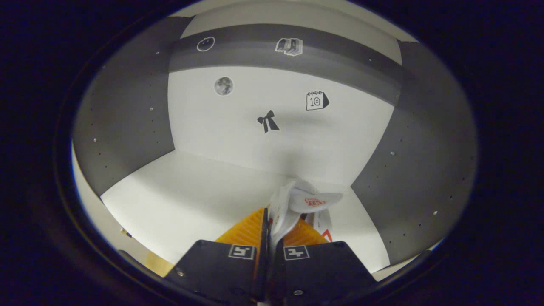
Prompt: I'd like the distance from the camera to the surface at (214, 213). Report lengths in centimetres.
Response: 17.9 centimetres.

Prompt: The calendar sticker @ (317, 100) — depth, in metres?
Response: 0.209 metres.

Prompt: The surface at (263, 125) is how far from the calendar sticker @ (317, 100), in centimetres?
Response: 11.2 centimetres.

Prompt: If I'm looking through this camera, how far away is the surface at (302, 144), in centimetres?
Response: 26.4 centimetres.

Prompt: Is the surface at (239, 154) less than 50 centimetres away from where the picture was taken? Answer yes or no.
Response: Yes.

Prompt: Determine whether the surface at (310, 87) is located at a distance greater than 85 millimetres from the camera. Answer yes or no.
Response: Yes.

